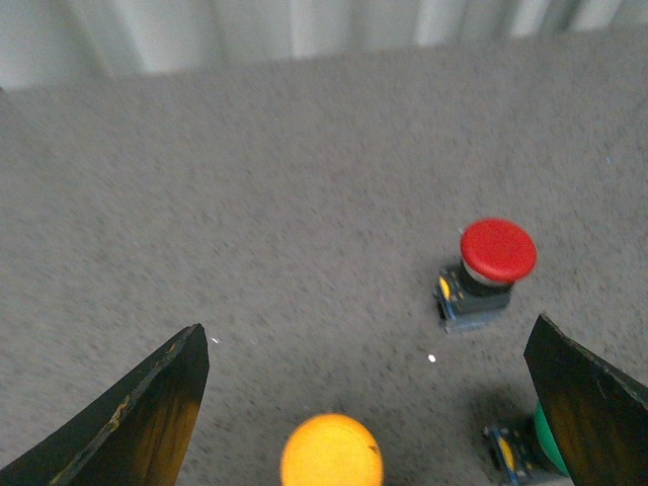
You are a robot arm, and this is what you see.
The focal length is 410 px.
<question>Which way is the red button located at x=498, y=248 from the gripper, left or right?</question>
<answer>right</answer>
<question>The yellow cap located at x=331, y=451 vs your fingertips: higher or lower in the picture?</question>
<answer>lower</answer>
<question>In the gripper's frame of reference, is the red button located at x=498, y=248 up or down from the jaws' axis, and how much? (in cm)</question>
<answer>3.5 down</answer>
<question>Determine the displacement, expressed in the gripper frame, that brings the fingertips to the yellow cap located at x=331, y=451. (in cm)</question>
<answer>0.7 to the left, then 7.6 down, then 1.5 forward</answer>
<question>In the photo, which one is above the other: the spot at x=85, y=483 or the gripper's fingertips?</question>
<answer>the gripper's fingertips</answer>
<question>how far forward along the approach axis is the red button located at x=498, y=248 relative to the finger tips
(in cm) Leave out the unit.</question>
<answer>9.8</answer>
